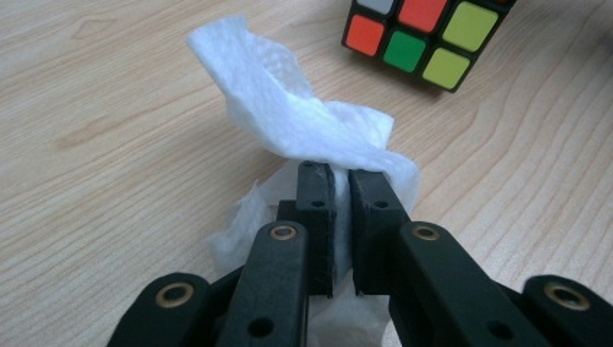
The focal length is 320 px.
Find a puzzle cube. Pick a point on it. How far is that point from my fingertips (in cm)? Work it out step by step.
Where the fingertips would meet: at (333, 194), depth ≈ 11.4 cm
Puzzle cube: at (427, 35), depth ≈ 12.7 cm
Ahead = object depth − fingertip depth = 12.7 − 11.4 = 1.3 cm
Right of the fingertips ≈ 4.0 cm
Down from the fingertips ≈ -6.4 cm
Total distance = √(ahead² + right² + down²) = √(1.3² + 4.0² + (-6.4)²) = 7.7 cm
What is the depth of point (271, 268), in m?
0.058
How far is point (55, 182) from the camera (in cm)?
11.1
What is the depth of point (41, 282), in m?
0.095
